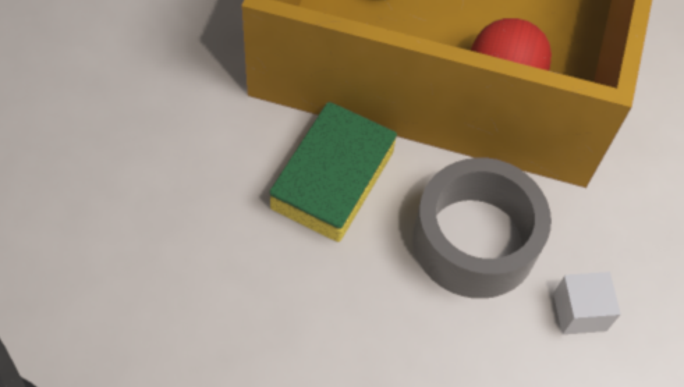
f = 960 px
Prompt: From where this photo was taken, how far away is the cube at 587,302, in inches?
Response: 28.4 in

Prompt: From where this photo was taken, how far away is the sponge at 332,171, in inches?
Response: 30.4 in

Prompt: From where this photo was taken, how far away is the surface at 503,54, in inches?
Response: 31.0 in

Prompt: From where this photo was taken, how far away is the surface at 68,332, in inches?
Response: 28.6 in

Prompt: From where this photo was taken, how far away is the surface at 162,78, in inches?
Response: 33.3 in

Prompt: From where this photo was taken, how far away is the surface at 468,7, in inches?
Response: 35.3 in

